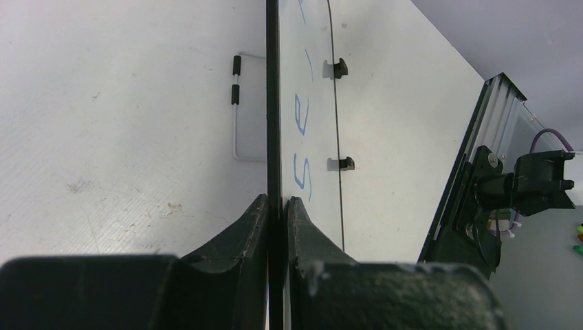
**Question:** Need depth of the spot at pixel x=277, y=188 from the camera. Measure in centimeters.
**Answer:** I'd say 12.8cm.

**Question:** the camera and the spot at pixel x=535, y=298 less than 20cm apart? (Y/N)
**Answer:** N

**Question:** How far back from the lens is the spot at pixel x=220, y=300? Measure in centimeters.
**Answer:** Around 5.1cm.

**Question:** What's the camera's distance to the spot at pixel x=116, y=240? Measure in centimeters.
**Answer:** It's about 31.3cm away.

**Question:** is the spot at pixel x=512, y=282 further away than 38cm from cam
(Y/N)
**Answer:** Y

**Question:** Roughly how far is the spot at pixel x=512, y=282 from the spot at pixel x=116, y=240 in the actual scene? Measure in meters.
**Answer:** approx 0.668m

